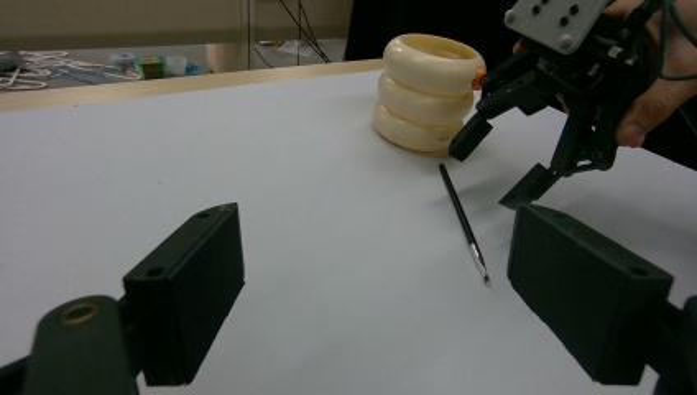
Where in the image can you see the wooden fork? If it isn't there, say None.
None
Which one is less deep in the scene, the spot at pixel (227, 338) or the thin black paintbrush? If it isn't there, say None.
the spot at pixel (227, 338)
